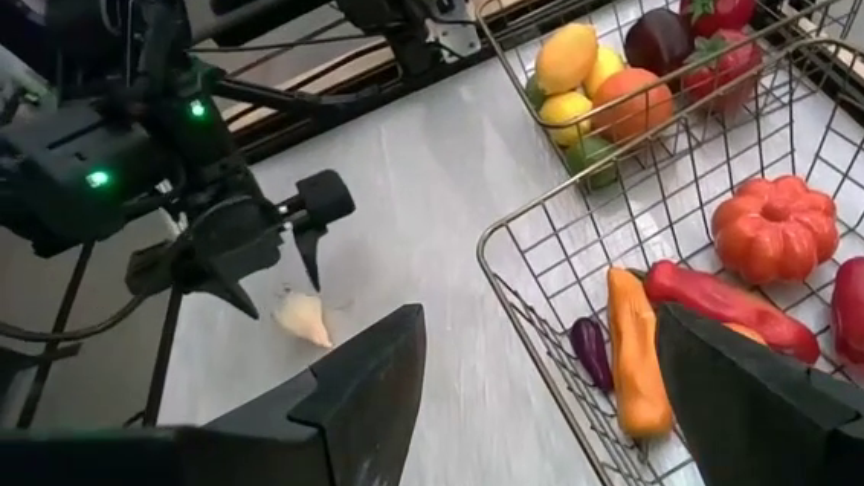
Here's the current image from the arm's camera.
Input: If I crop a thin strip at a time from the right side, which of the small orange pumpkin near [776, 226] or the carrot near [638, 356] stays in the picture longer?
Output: The carrot.
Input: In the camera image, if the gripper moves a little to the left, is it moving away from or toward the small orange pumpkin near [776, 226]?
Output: Away from.
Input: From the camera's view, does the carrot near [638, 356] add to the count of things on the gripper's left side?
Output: No.
